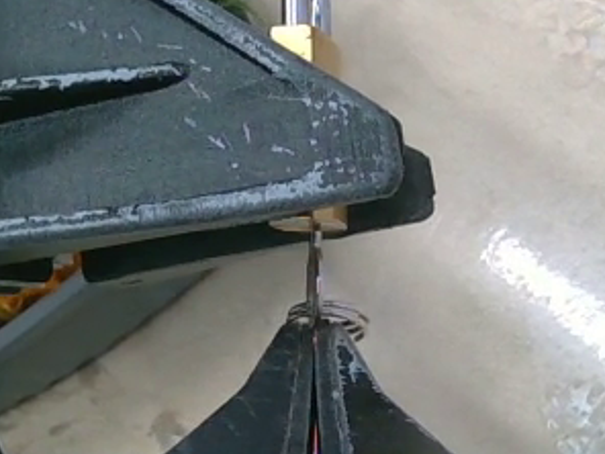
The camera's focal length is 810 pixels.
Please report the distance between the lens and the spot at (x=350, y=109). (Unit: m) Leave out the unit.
0.117
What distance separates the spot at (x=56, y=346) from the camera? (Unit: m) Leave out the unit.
0.324
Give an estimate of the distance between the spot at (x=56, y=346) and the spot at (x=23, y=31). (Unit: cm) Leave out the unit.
21.7
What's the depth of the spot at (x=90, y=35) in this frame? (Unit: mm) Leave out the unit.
127
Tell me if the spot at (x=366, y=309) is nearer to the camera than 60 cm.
yes
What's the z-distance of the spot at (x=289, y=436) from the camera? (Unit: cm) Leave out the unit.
9.1
